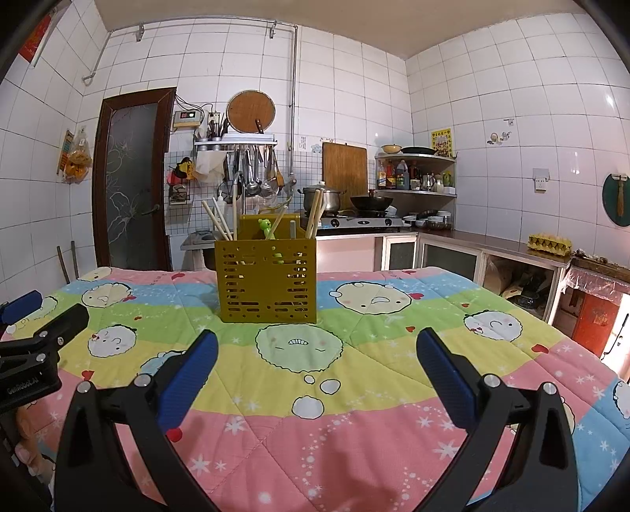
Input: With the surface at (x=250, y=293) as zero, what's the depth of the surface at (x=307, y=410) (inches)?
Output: -6.5 in.
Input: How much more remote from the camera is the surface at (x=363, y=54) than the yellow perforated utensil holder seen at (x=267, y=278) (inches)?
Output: 56.9 in.
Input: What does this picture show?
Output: It shows a white-tiled kitchen seen from behind black gripper jaws, with a yellow utensil basket on a colourful cloth-covered table.
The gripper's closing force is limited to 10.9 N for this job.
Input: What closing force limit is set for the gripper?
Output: The closing force limit is 10.9 N.
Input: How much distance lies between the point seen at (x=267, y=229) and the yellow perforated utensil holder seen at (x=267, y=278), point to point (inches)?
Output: 3.6 in.
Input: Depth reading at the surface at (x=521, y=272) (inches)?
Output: 48.8 in.
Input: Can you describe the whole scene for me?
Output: A perforated yellow basket holding several utensils stands on a table covered with a colourful striped cloth printed with cartoon faces. Behind it is a white-tiled kitchen with a stove, hanging utensils, corner shelves and a dark-framed door. Black gripper jaws with blue pads reach in from the lower edge.
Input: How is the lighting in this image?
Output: The room is brightly and fairly evenly lit.
